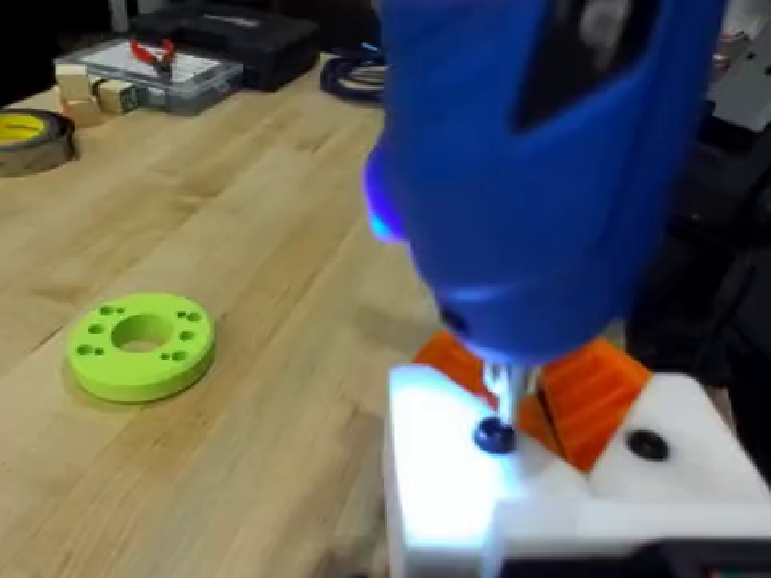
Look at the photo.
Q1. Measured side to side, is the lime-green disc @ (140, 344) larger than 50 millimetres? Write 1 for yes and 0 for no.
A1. 1

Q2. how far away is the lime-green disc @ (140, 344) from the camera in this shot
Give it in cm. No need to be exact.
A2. The camera is 39 centimetres from the lime-green disc @ (140, 344).

